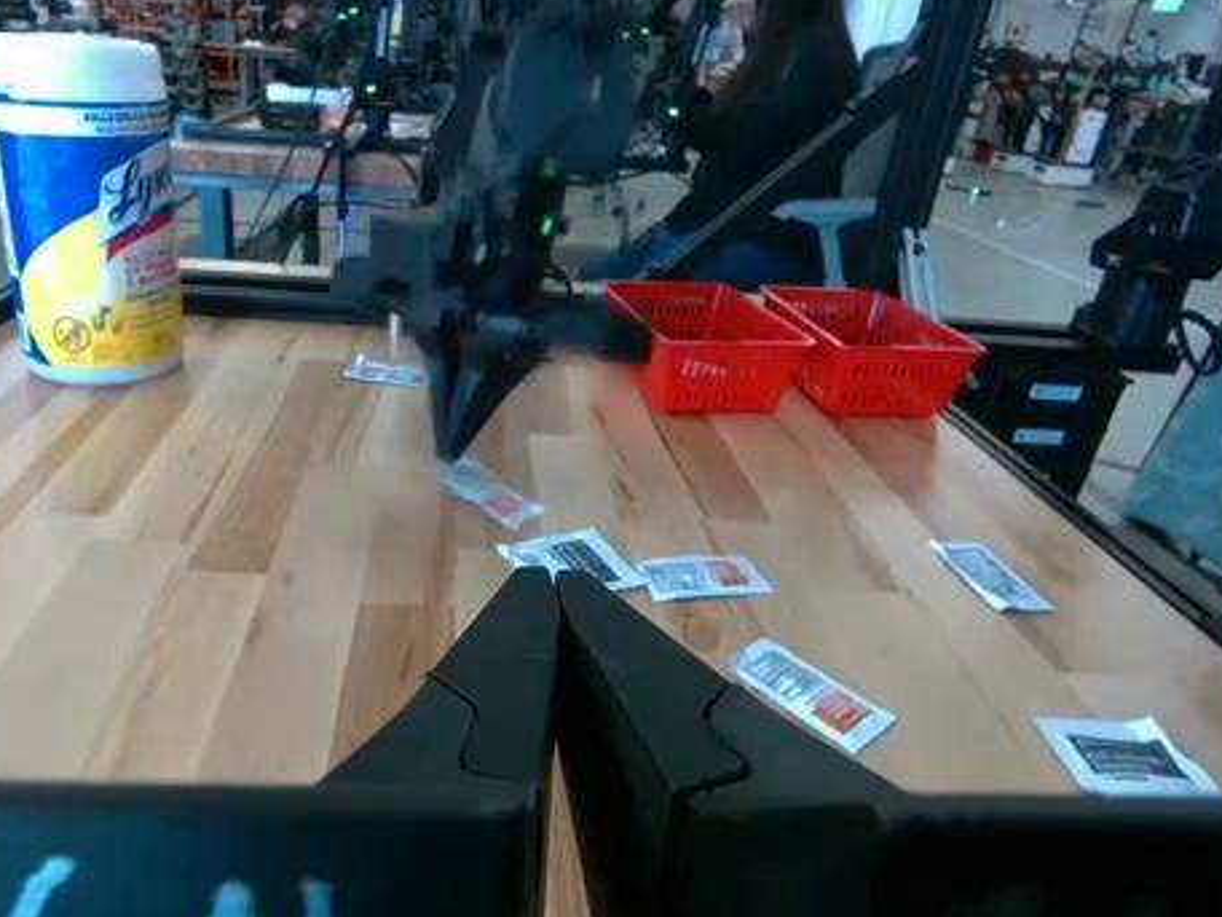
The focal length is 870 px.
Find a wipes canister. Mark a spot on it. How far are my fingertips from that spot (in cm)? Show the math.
Where the fingertips would meet: pixel (567, 622), depth ≈ 11.0 cm
Wipes canister: pixel (71, 87), depth ≈ 50.1 cm
Ahead = object depth - fingertip depth = 50.1 - 11.0 = 39.1 cm
Right of the fingertips ≈ -25.2 cm
Down from the fingertips ≈ -24.2 cm
Total distance = √(ahead² + right² + down²) = √(39.1² + (-25.2)² + (-24.2)²) = 52.4 cm
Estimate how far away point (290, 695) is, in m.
0.336
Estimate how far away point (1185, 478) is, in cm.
249.0
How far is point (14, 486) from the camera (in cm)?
46.1
